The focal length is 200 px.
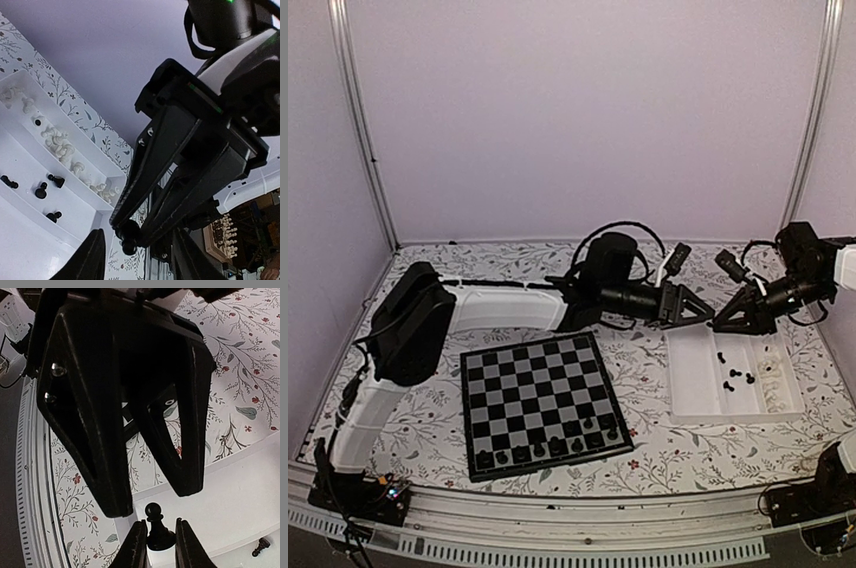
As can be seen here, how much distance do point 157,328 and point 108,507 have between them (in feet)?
0.259

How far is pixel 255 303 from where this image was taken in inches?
13.38

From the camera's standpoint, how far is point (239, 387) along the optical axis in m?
0.277

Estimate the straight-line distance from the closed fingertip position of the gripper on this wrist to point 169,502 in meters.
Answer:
0.166

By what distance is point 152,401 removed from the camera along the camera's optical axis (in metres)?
0.120

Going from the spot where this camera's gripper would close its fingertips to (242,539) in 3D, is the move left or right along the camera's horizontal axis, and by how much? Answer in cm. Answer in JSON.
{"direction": "right", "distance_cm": 11.1}

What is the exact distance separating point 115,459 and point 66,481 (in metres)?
0.312

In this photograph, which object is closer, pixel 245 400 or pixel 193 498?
pixel 193 498

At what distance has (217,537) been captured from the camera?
20.5cm

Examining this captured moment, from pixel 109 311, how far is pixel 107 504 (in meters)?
0.074

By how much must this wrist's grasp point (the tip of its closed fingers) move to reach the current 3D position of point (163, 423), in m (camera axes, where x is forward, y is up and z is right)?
(0.035, 0.054, 0.006)

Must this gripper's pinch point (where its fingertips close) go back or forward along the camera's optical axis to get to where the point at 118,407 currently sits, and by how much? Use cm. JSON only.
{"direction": "back", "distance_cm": 2.6}

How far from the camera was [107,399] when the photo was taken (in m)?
0.065

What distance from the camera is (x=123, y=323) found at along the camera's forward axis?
7.6 centimetres

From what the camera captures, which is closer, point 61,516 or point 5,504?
point 61,516

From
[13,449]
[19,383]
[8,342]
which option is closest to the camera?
[13,449]

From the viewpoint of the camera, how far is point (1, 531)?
1.171 feet

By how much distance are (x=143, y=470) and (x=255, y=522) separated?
17.0 cm

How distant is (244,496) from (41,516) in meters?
0.353

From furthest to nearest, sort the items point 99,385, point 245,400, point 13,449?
point 13,449 > point 245,400 > point 99,385

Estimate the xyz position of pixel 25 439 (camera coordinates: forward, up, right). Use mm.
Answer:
(442, -28, -288)

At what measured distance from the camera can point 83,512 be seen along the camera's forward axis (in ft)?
0.974

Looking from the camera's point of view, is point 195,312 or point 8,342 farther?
point 8,342

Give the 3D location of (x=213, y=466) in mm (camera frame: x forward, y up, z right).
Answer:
(245, -50, 96)

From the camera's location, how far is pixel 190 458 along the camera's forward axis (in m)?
0.091

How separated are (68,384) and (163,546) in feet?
0.282

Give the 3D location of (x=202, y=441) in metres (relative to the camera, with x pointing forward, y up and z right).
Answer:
(0.090, -0.006, 0.029)
